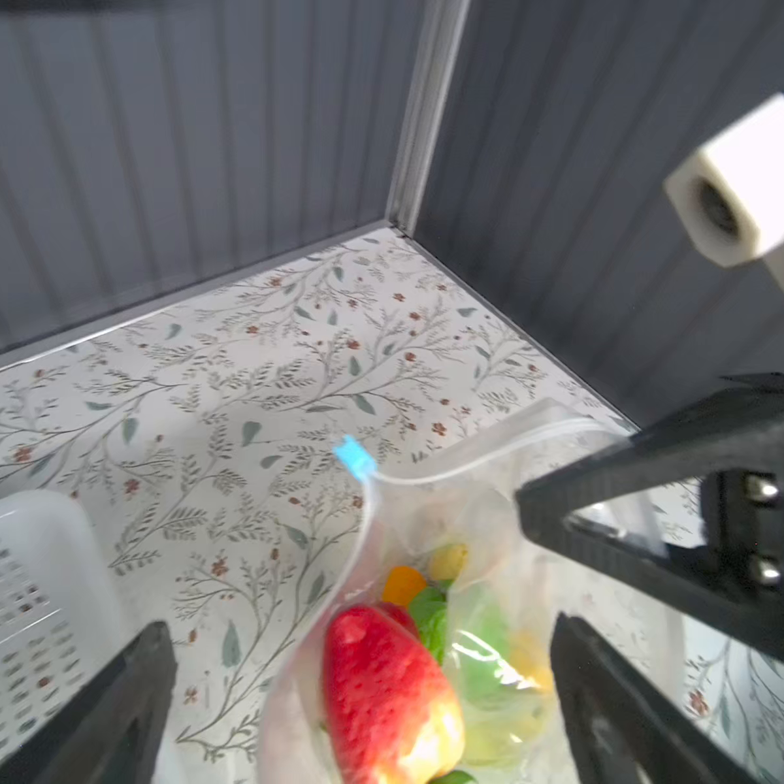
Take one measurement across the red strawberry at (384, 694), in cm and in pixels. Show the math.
Physical span ≈ 5.3 cm
Edge pixels: (325, 701), (451, 688)
Apparent span = sqrt((451 - 325)^2 + (701 - 688)^2) = 127 px
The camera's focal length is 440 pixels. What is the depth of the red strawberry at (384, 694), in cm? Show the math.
Depth = focal length * physical span / apparent span = 440 * 5.3 / 127 = 18.4 cm
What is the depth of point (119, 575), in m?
0.363
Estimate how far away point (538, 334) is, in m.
0.676
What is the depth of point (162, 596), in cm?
35.9
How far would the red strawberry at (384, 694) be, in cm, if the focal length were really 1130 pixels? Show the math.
Depth = focal length * physical span / apparent span = 1130 * 5.3 / 127 = 47.2 cm
